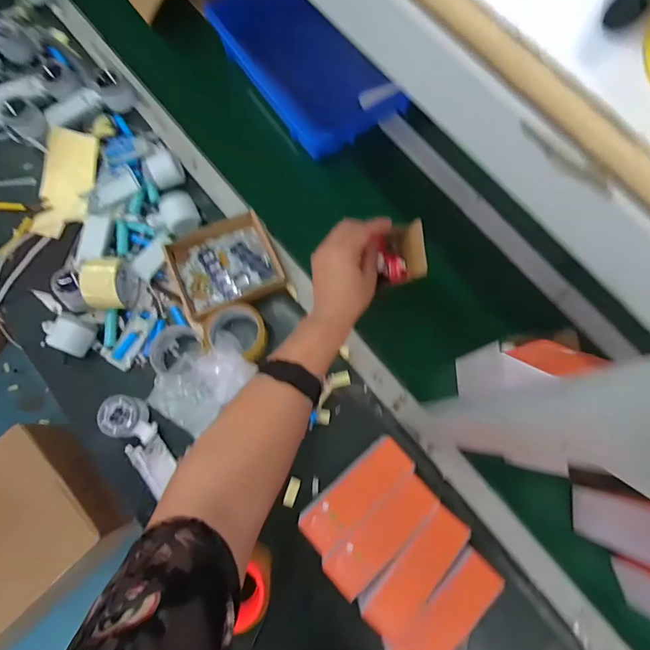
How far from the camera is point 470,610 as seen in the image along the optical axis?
0.529m

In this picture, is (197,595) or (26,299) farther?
(26,299)

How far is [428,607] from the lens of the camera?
52.9 centimetres

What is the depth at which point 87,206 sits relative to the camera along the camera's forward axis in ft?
2.363

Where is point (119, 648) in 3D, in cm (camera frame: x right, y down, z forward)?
(-11.8, 18.6, 23.3)

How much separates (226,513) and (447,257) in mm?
595

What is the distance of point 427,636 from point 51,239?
845 millimetres

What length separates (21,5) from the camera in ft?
2.612

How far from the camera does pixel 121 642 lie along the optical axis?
236 millimetres

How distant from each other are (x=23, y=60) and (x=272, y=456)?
89.4 cm

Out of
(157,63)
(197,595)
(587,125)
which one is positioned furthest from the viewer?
(157,63)

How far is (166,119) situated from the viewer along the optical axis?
78.6 centimetres

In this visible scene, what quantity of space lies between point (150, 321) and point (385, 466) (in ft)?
1.444

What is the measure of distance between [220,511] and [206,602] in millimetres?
84

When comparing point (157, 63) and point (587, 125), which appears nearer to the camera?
point (587, 125)

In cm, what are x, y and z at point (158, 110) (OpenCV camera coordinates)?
(-32.3, -41.6, 78.4)

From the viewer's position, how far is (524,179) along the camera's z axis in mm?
198

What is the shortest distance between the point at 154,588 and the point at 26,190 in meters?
0.827

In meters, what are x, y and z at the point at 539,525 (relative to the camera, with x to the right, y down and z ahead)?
(0.350, 0.327, 0.657)

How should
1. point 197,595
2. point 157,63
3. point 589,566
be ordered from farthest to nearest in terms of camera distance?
point 157,63, point 589,566, point 197,595

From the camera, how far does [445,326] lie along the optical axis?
78.7cm

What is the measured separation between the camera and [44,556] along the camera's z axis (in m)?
1.394

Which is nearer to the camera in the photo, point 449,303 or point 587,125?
point 587,125
